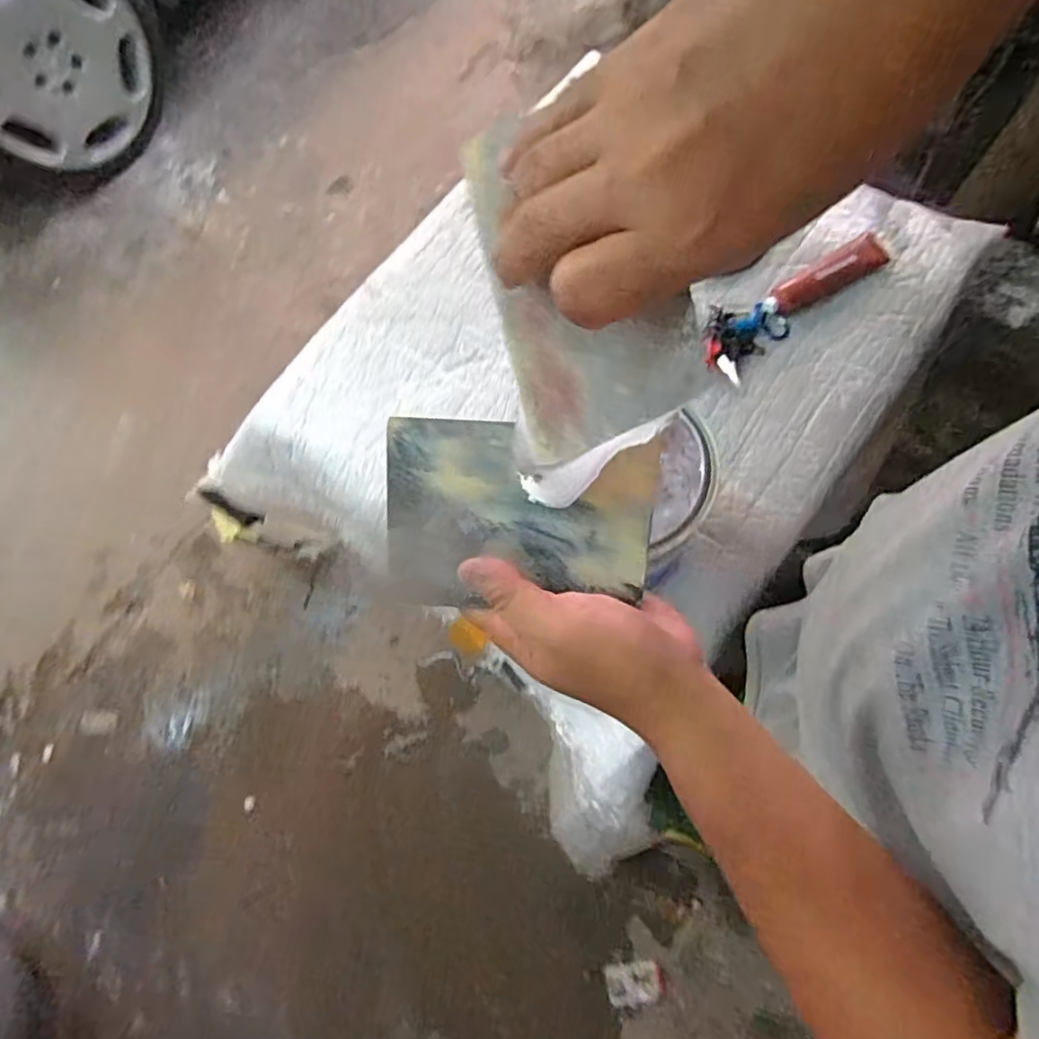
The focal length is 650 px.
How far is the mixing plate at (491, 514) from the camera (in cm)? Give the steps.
Edge pixels: (386, 509), (653, 509)
Physical size ≈ 13.8 cm
Apparent size = 653 − 386 = 267 px
Depth = focal length × physical size / apparent size = 650 × 13.8 / 267 = 33.6 cm
